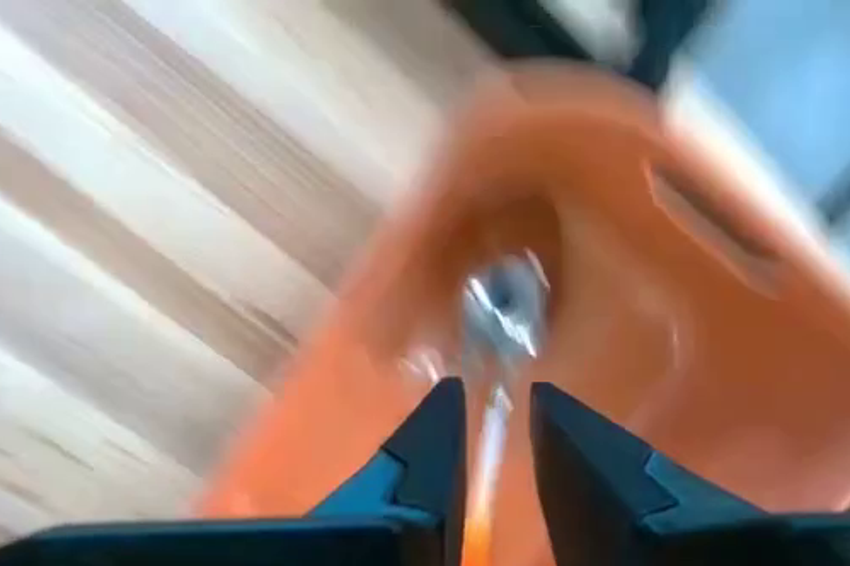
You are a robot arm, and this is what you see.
range to the handle at (x=491, y=447) from gripper tips (centimetres) ... 11.2
